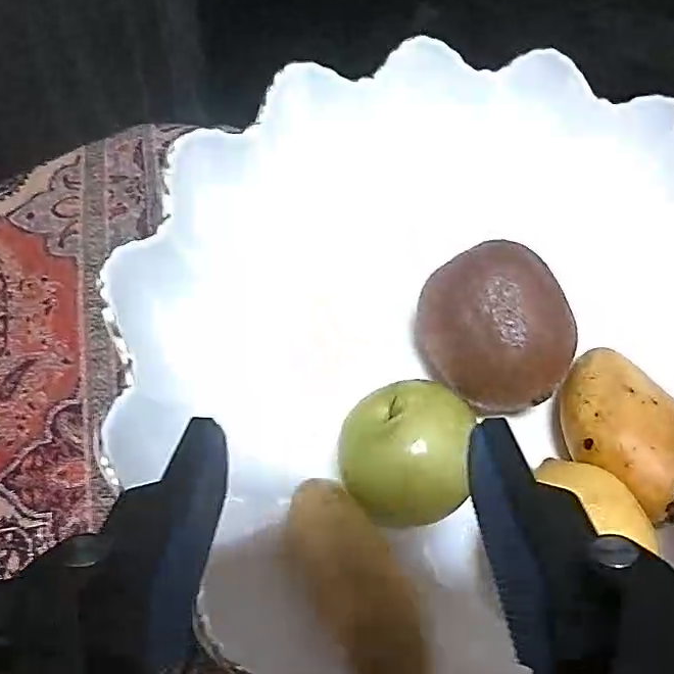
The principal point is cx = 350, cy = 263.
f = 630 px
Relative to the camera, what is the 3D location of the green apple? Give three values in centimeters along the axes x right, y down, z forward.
(1.9, 5.5, 19.0)
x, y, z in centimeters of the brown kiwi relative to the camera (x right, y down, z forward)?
(5.2, 1.7, 21.3)
